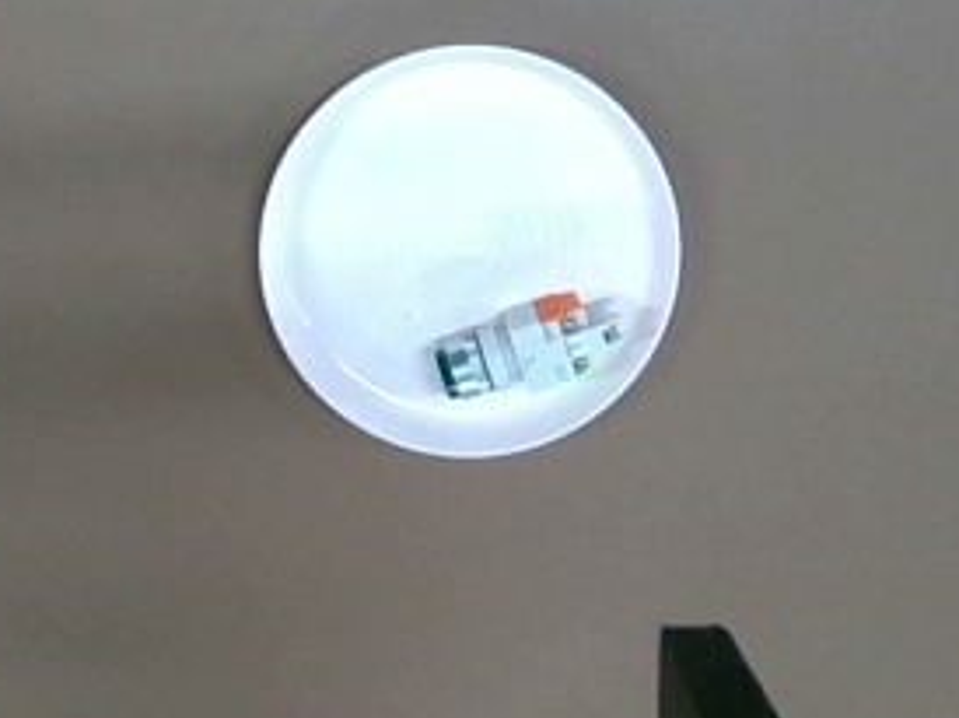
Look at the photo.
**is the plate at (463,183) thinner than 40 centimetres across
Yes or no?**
Yes

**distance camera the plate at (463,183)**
60.6 centimetres

